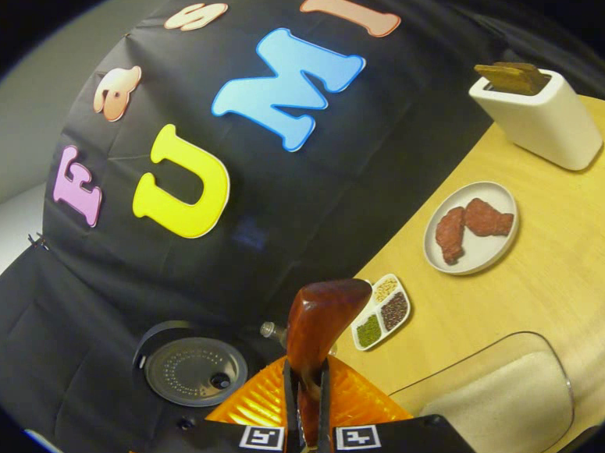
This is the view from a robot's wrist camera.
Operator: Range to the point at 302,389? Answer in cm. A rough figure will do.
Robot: The distance between the lens and the point at 302,389 is 10 centimeters.
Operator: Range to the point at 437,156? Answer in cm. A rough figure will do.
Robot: The distance between the lens and the point at 437,156 is 59 centimeters.
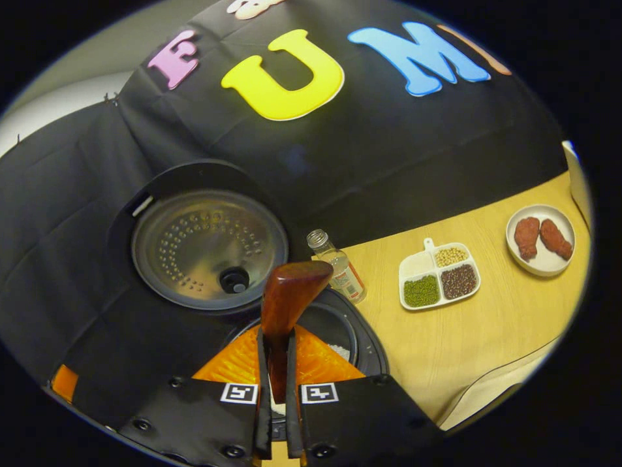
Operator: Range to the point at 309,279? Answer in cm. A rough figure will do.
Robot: The distance between the lens and the point at 309,279 is 9 centimeters.
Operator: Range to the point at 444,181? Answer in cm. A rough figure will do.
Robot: The distance between the lens and the point at 444,181 is 47 centimeters.
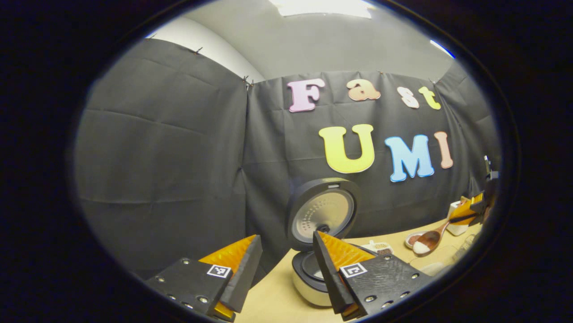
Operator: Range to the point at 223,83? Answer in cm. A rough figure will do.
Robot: The distance between the lens and the point at 223,83 is 81 centimeters.
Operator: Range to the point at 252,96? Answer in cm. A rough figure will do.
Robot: The distance between the lens and the point at 252,96 is 106 centimeters.
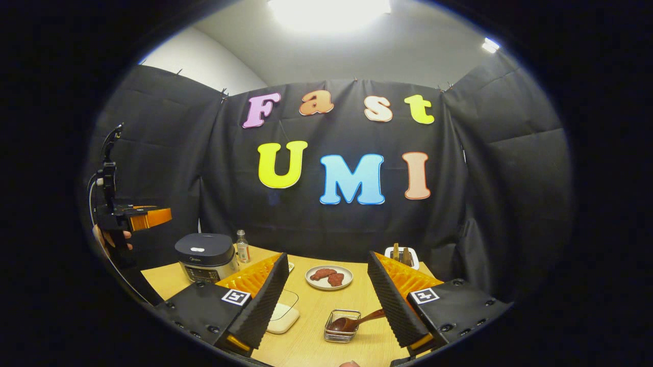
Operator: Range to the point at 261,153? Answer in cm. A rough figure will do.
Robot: The distance between the lens and the point at 261,153 is 98 centimeters.
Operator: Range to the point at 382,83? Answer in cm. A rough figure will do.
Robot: The distance between the lens and the point at 382,83 is 98 centimeters.
